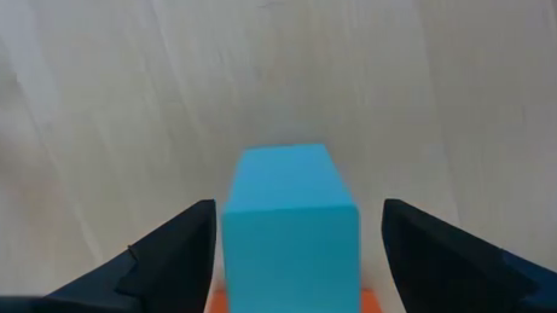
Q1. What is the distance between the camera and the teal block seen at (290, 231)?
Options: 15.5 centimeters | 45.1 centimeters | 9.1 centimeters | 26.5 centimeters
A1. 9.1 centimeters

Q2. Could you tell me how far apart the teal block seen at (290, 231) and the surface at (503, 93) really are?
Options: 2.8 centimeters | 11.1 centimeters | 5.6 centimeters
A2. 11.1 centimeters

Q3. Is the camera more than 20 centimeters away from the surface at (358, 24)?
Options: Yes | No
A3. No

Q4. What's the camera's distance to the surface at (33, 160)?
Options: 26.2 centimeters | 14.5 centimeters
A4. 14.5 centimeters

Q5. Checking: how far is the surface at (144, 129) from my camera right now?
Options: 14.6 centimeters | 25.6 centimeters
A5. 14.6 centimeters

